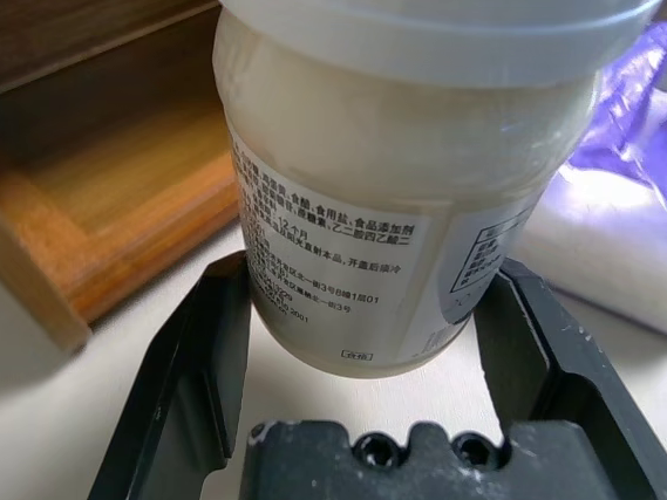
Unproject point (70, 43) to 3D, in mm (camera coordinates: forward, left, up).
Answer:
(261, 151, 119)

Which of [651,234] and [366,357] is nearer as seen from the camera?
[366,357]

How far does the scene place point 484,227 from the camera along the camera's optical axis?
65 millimetres

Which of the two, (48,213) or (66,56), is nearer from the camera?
(48,213)

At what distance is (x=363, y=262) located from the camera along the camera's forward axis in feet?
0.221

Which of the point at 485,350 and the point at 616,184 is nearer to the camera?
the point at 485,350

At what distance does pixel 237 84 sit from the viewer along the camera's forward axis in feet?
0.200

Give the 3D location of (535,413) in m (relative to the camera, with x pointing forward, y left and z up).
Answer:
(0.075, -0.033, -0.027)

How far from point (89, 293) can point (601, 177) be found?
19.6 cm

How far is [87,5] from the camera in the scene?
261 mm

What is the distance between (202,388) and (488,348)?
56 millimetres

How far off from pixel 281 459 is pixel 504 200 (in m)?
0.044

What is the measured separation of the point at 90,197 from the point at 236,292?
0.118 m

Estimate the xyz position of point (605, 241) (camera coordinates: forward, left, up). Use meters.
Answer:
(0.164, -0.096, 0.003)

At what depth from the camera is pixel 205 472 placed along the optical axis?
7.9 cm

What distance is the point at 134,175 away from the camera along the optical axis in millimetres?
188

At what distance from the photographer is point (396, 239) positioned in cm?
6.3

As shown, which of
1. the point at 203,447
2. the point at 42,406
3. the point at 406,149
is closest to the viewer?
the point at 406,149

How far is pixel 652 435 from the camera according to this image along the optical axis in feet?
0.206

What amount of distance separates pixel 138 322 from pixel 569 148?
148 mm

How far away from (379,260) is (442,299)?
1.7 cm

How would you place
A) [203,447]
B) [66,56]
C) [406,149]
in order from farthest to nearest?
[66,56]
[203,447]
[406,149]

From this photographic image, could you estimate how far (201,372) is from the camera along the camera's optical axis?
7.2 centimetres
